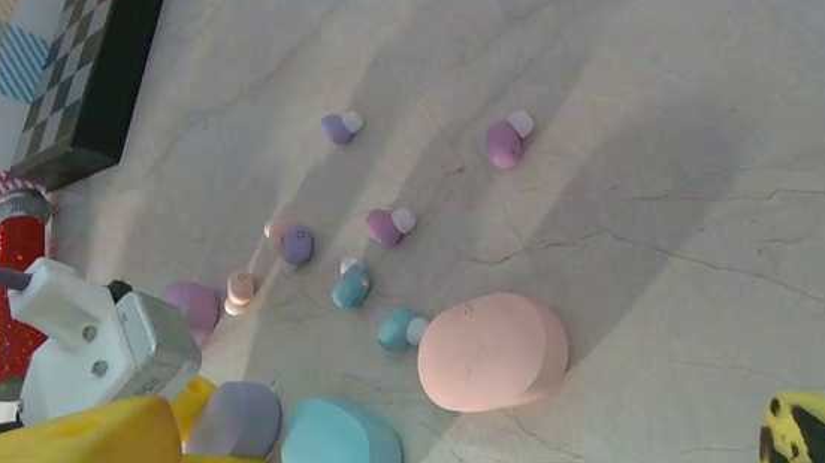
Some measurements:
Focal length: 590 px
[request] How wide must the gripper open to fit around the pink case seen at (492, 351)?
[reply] Looks like 1.6 inches.
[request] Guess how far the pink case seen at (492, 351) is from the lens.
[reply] I'd estimate 8.5 inches.
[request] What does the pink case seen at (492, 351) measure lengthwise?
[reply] My estimate is 2.4 inches.
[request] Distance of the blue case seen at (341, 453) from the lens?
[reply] That's 9.7 inches.
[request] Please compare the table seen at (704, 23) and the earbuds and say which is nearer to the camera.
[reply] The table.
